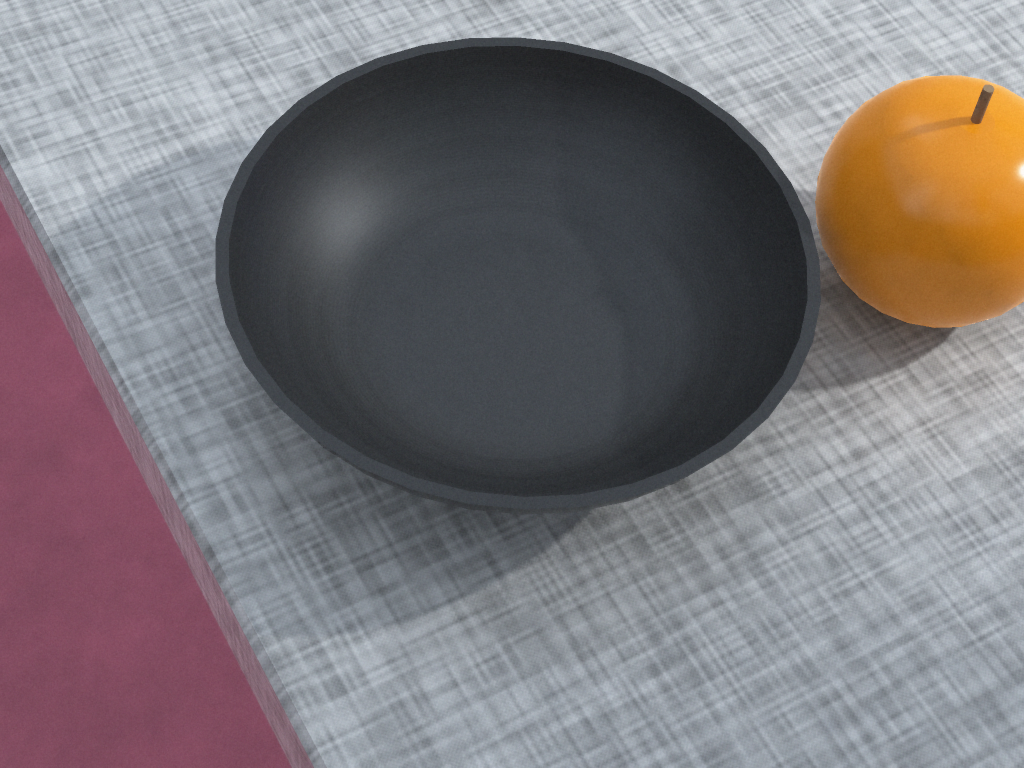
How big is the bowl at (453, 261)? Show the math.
Actual size ≈ 13.5 cm
Endpoints: (222, 208), (811, 343)
Size in pixels = √((811 - 222)² + (343 - 208)²) = 604 px
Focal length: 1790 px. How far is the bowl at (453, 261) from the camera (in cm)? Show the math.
Depth = focal length × actual size / size in pixels = 1790 × 13.5 / 604 = 40.0 cm
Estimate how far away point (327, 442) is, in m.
0.371
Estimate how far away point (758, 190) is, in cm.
42.7
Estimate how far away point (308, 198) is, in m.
0.429
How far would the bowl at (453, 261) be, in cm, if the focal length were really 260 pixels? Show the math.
Depth = focal length × actual size / size in pixels = 260 × 13.5 / 604 = 5.8 cm
